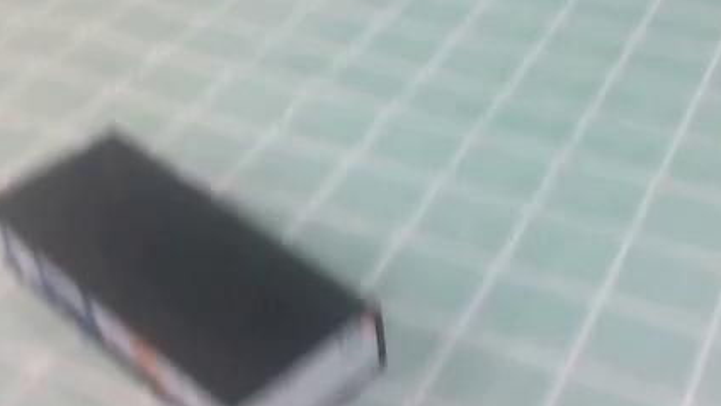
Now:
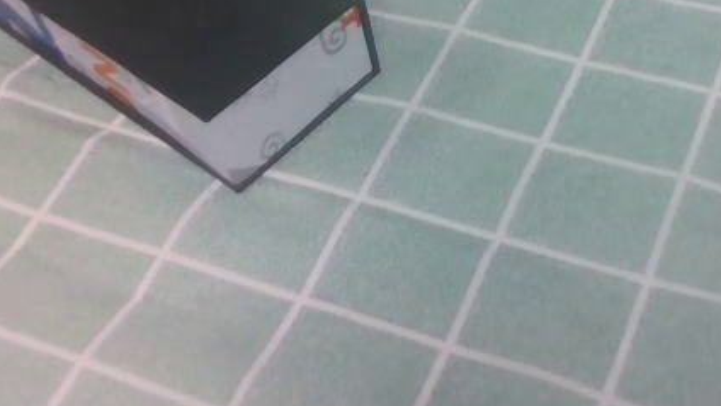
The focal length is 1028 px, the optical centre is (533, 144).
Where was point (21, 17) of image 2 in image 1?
[68, 296]
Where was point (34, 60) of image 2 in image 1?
[75, 337]
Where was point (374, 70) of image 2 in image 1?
[381, 368]
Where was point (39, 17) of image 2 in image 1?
[89, 300]
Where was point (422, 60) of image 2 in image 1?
[423, 359]
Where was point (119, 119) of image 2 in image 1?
[146, 401]
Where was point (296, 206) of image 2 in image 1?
out of view
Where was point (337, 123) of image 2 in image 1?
out of view
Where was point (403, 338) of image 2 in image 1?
out of view
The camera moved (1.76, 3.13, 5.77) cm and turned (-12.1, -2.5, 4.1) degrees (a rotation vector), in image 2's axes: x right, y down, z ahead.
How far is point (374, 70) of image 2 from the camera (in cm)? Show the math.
Match in image 1: (381, 368)
Lens distortion: small
Without the rotation = (381, 368) rotated by (12.1, 2.5, -4.1) degrees = (438, 155)
Shift in y = 155 − 70 = 85 px
Pixels from centre = 155 − 144 = 11 px
Depth = (focal length × move down − pixels from centre × move ahead) ÷ shift = (1028 × 3.13 − 11 × 5.77) ÷ 85 = (3217.64 − 63.47) ÷ 85 = 3154.17 ÷ 85 = 37.1 cm
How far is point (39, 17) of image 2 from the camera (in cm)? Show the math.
Match in image 1: (89, 300)
Lens distortion: small
Without the rotation = (89, 300) rotated by (12.1, 2.5, -4.1) degrees = (151, 110)
Shift in x = 151 − 39 = 112 px
Pixels from centre = 151 − 533 = -382 px
Depth = (focal length × move right − pixels from centre × move ahead) ÷ shift = (1028 × 1.76 − (-382) × 5.77) ÷ 112 = (1809.28 − (-2204.14)) ÷ 112 = 4013.42 ÷ 112 = 35.8 cm
